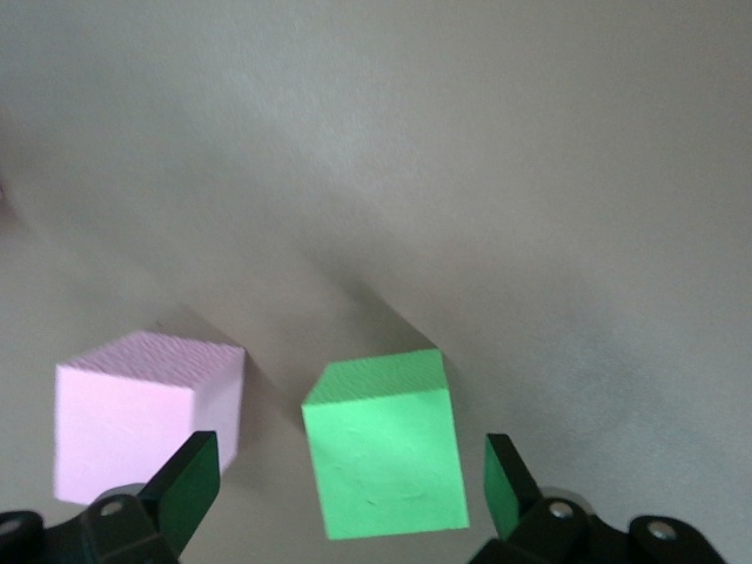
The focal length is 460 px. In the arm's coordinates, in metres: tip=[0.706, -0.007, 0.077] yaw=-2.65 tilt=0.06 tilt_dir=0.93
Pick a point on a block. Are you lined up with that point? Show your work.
Block: pixel (377, 414)
Going straight down, the gripper lands at: (355, 442)
Gap right in the picture ≈ 0.009 m
Gap up in the picture ≈ 0.015 m
Picture right, in the arm's axes = (cos(yaw), sin(yaw)) = (cos(-2.65), sin(-2.65)) = (-0.882, -0.472)
Picture up, in the arm's axes = (-sin(yaw), cos(yaw)) = (0.472, -0.882)
Move = gap right × picture right + gap up × picture up = 0.009 × (-0.882, -0.472) + 0.015 × (0.472, -0.882) = (-0.001, -0.017) m
New position = tip + move = (0.706, -0.007) + (-0.001, -0.017) = (0.705, -0.024) m
Length of the move = √((-0.001)² + (-0.017)²) = 0.017 m
Lined up (within 0.02 m)? 0.017 < 0.02, so yes
